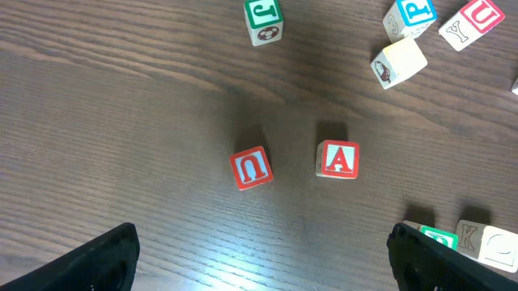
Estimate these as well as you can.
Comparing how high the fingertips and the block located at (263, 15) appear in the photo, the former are lower.
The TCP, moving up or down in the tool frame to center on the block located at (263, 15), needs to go 3 inches up.
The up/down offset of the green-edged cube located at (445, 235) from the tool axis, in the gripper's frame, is 3 inches down.
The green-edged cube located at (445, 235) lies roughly 8 inches from the fingertips.
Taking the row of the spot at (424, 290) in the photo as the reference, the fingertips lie above it.
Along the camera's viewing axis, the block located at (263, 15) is 9 inches out.
